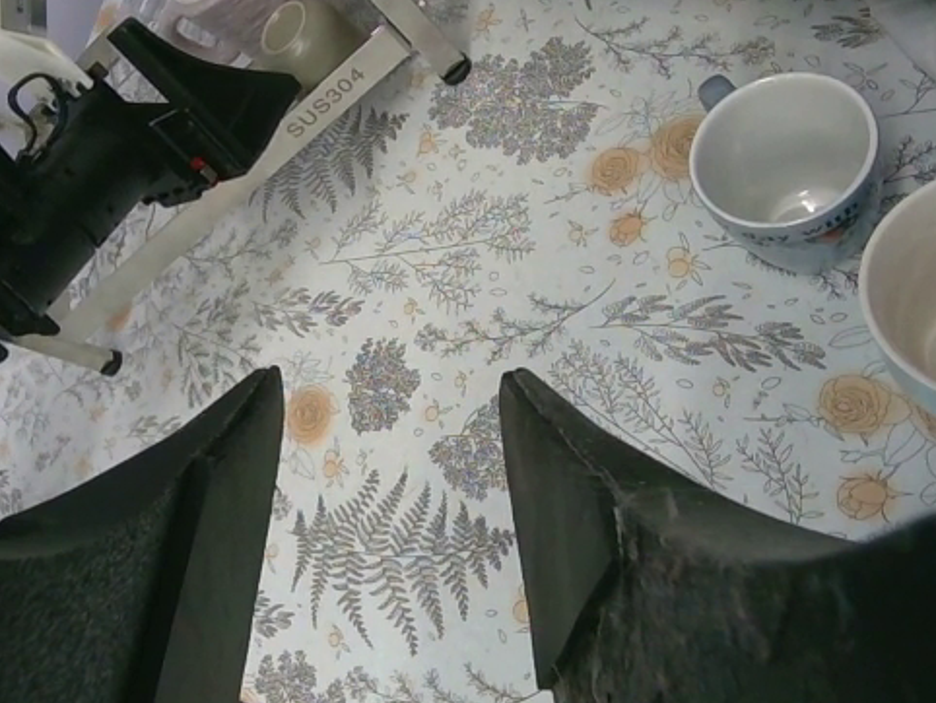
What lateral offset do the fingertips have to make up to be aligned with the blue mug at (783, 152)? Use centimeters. right 17.3
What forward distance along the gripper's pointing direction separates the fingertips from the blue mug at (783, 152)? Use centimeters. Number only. 18.0
